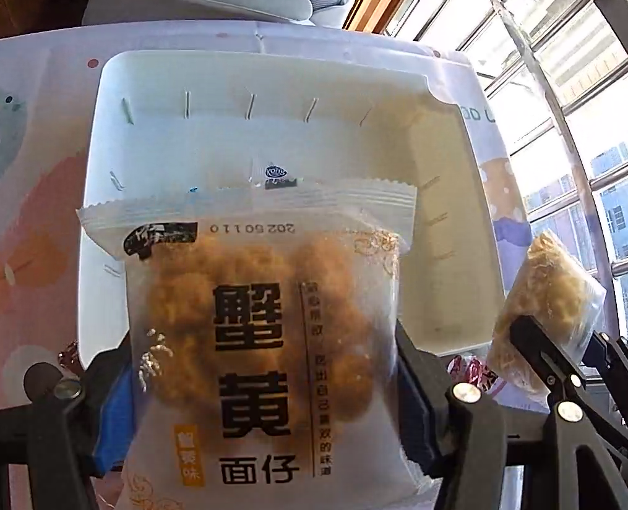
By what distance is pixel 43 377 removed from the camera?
0.24m

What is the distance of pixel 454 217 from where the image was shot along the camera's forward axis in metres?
0.34

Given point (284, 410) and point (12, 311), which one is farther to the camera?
point (12, 311)

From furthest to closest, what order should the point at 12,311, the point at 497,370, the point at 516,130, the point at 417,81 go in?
the point at 516,130
the point at 417,81
the point at 12,311
the point at 497,370

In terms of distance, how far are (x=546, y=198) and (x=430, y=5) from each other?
0.50 meters

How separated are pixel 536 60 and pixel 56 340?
2.334 feet

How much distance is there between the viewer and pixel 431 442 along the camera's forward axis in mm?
74

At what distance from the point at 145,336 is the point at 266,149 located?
288mm

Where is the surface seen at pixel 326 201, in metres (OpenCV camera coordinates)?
(0.003, -0.014, 0.099)

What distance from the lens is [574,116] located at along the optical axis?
43.5 centimetres

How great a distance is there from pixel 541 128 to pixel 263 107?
1.435ft

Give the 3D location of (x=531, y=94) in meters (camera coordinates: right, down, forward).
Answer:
(0.363, -0.245, 0.504)

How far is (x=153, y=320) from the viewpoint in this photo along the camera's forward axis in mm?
87

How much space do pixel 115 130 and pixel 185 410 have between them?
0.27 meters

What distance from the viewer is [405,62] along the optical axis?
44.2cm

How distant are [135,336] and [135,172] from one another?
26.1 cm

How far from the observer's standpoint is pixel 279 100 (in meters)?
0.33

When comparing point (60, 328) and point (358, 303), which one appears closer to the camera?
point (358, 303)

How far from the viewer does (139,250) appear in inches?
3.56

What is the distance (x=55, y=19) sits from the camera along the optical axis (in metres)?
0.97

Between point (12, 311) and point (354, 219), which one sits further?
point (12, 311)

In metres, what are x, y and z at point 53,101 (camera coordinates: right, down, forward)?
(-0.258, -0.151, 0.292)

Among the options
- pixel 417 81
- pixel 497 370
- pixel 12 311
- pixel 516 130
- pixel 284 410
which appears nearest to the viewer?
pixel 284 410
